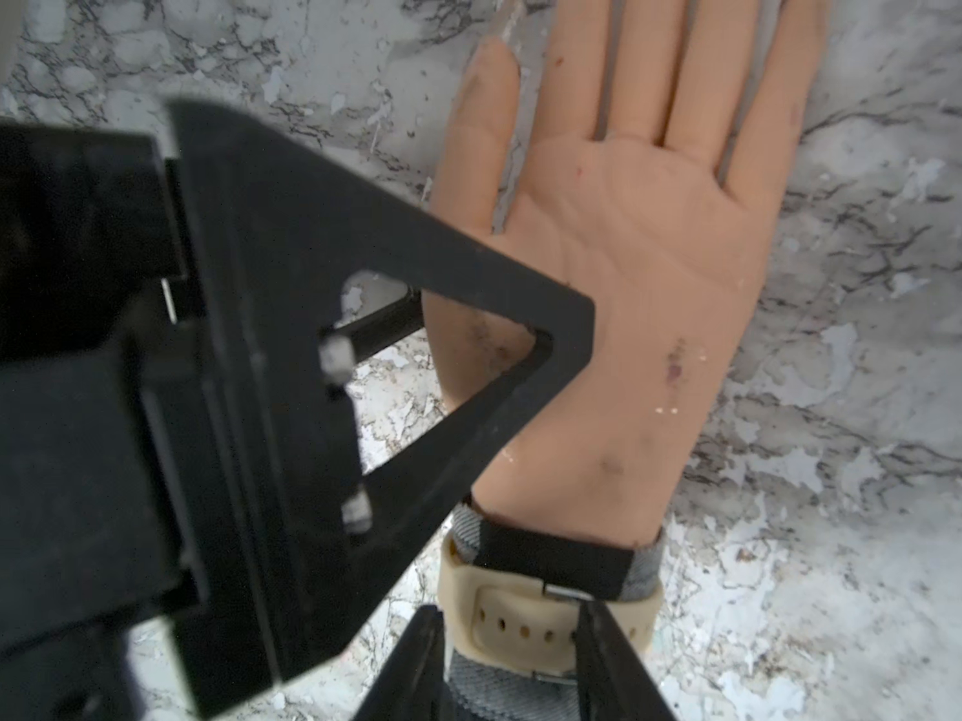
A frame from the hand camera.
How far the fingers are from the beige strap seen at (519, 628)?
0.7 cm
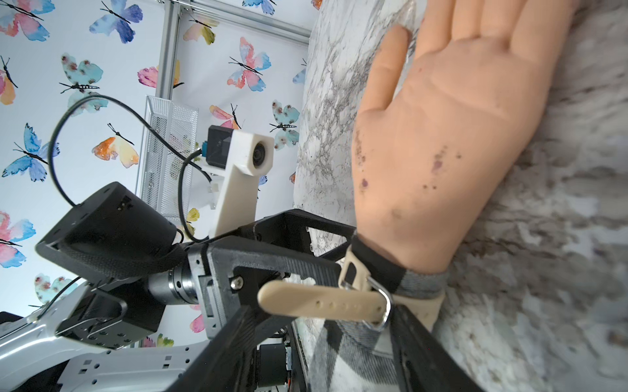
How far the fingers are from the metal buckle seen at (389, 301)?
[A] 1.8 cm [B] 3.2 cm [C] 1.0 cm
B
